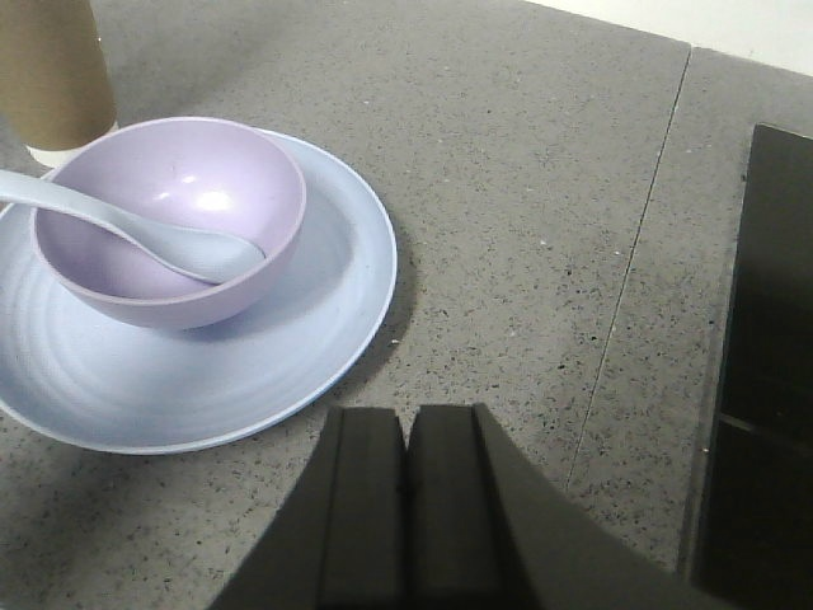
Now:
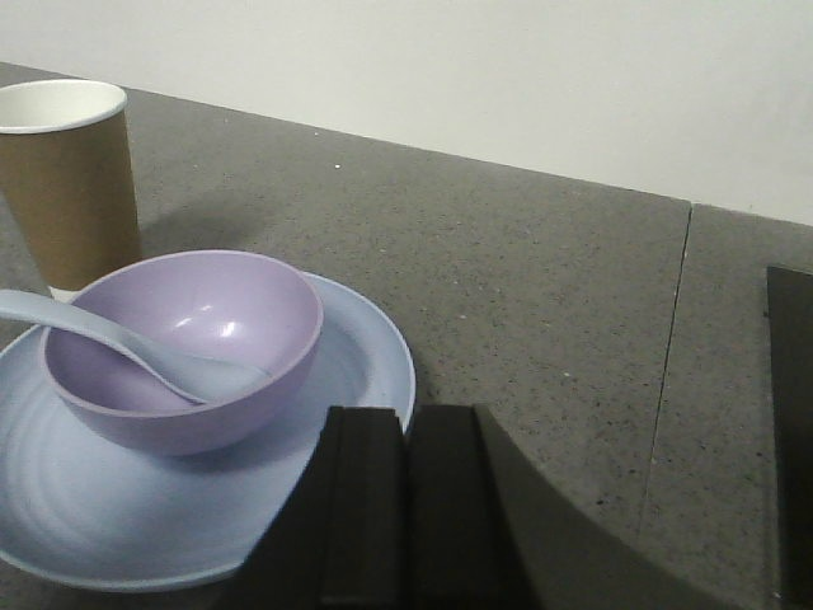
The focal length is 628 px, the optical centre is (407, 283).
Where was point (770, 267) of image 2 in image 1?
[758, 125]
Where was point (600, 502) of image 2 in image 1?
[561, 367]
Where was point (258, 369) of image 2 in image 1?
[246, 240]
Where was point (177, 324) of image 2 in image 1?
[161, 195]
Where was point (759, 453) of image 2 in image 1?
[711, 321]
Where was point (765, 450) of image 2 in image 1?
[717, 318]
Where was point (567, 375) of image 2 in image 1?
[543, 243]
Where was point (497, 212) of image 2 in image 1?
[487, 56]
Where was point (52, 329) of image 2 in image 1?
[39, 210]
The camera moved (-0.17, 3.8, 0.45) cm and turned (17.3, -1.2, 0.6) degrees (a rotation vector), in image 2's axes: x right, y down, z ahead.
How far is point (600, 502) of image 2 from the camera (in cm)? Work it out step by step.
Match in image 1: (561, 367)
Lens distortion: small
Corrected for the turn = (561, 367) rotated by (-17.3, 1.2, -0.6) degrees = (592, 574)
Disparity in y = 574 - 502 = 72 px
Pixels from centre = 574 - 283 = 291 px
Depth = (focal length * move down - pixels from centre * move ahead) / disparity = (628 * 3.8 - 291 * 0.45) / 72 = (2386.4 - 130.95) / 72 = 2255.45 / 72 = 31.3 cm
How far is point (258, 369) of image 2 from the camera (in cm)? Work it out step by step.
Match in image 1: (246, 240)
Lens distortion: small
Corrected for the turn = (246, 240) rotated by (-17.3, 1.2, -0.6) degrees = (257, 434)
Disparity in y = 434 - 369 = 65 px
Pixels from centre = 434 - 283 = 151 px
Depth = (focal length * move down - pixels from centre * move ahead) / disparity = (628 * 3.8 - 151 * 0.45) / 65 = (2386.4 - 67.95) / 65 = 2318.45 / 65 = 35.7 cm
